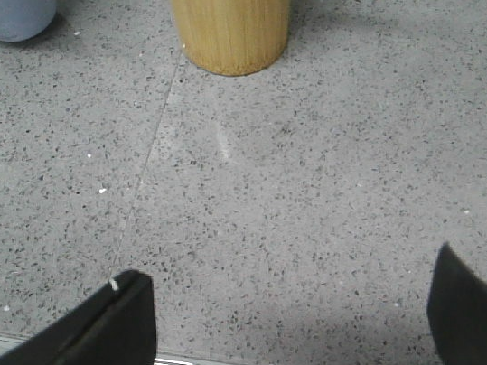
The alignment correction needed for the tall bamboo cylinder in the tool frame is 0.034m left and 0.069m up.
